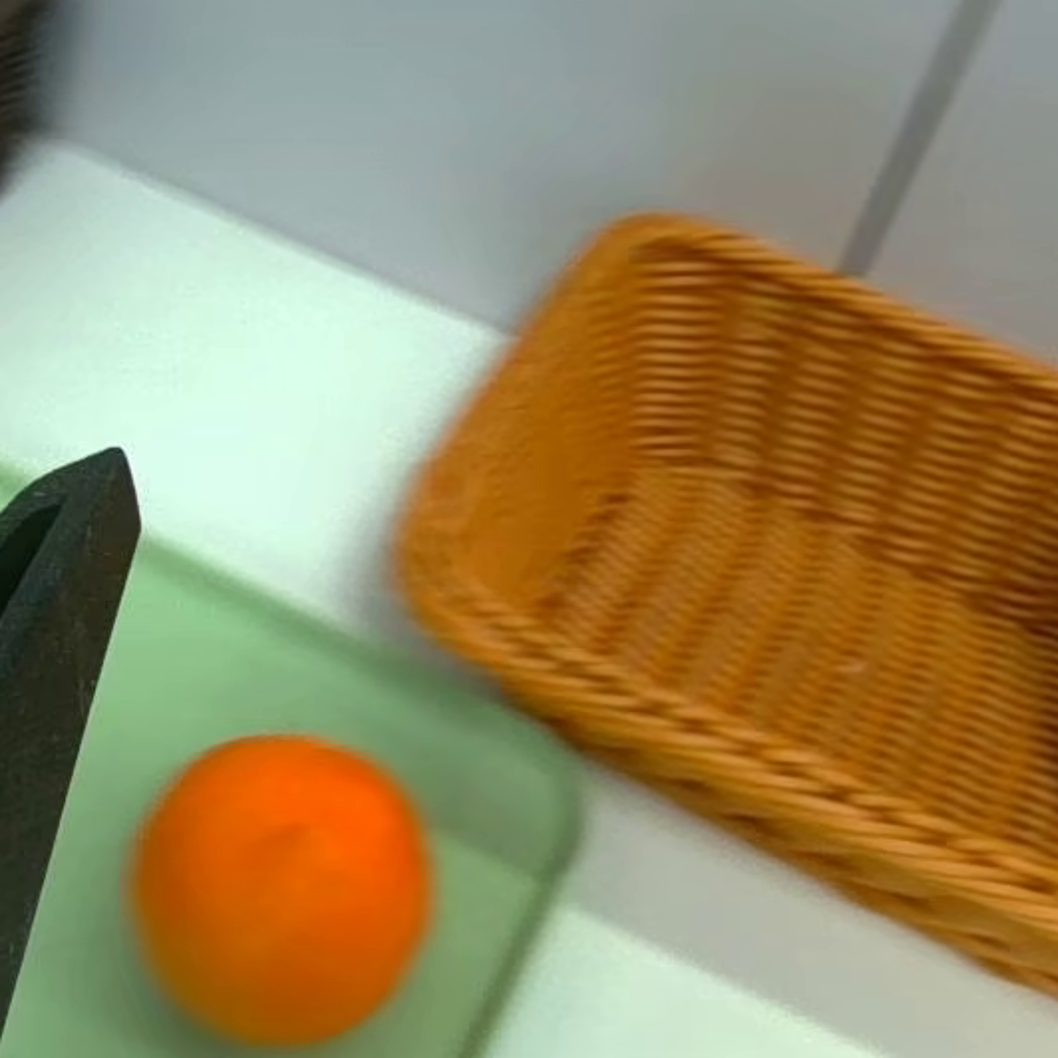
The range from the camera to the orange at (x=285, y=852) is 29 centimeters.
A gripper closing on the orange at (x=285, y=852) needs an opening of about 7 centimeters.
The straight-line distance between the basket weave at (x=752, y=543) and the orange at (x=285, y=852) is 23 centimeters.
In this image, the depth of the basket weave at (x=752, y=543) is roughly 46 centimeters.
